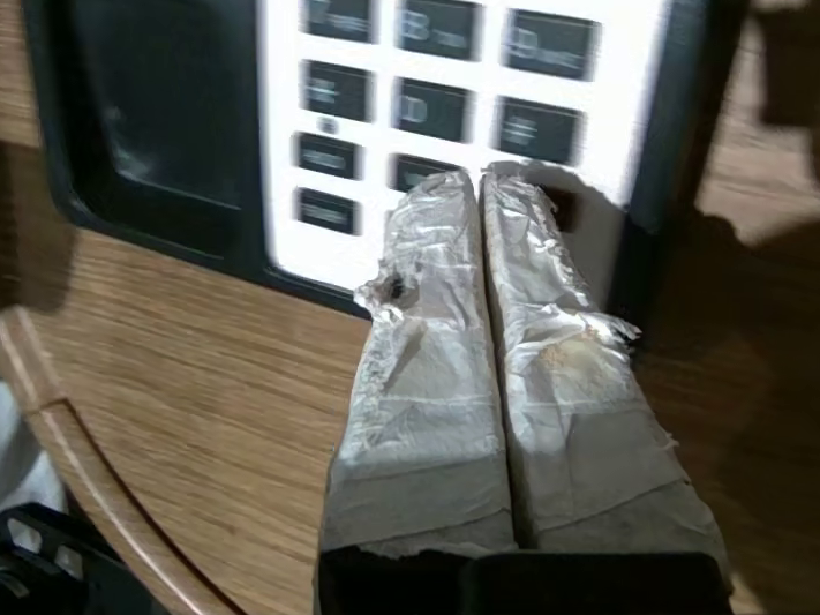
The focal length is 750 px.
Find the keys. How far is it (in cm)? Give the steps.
Position in the image: (436, 27)
Opposite edges: (400, 22), (475, 32)
Apparent span = sqrt((475 - 400)**2 + (32 - 22)**2) = 76 px
Real span ~ 1.4 cm
Distance = focal length * real span / apparent span = 750 * 1.4 / 76 = 13.8 cm
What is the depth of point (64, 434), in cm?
26.8
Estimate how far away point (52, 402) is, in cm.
26.8
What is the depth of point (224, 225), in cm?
17.8
